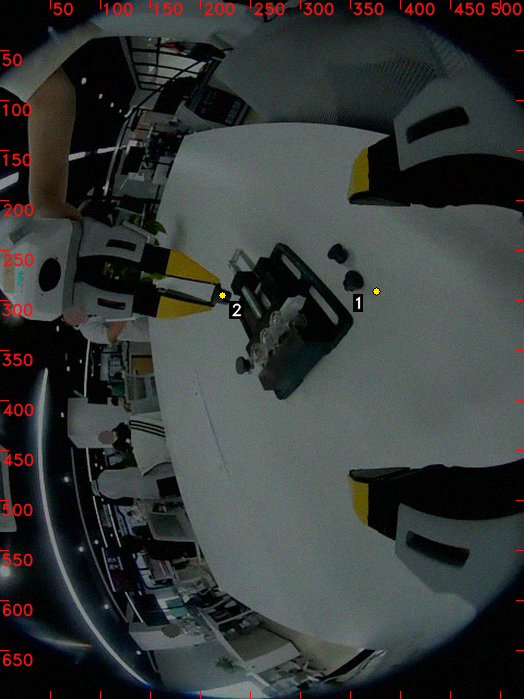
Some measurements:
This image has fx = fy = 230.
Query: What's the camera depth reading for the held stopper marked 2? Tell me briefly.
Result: Seen from the camera, the held stopper marked 2 lies at a depth of 199 millimeters.
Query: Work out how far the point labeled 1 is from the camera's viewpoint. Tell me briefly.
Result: The camera sees the point labeled 1 at a depth of 178 millimeters.
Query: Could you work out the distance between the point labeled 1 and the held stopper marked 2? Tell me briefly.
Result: The distance from the point labeled 1 to the held stopper marked 2 is 135 millimeters.
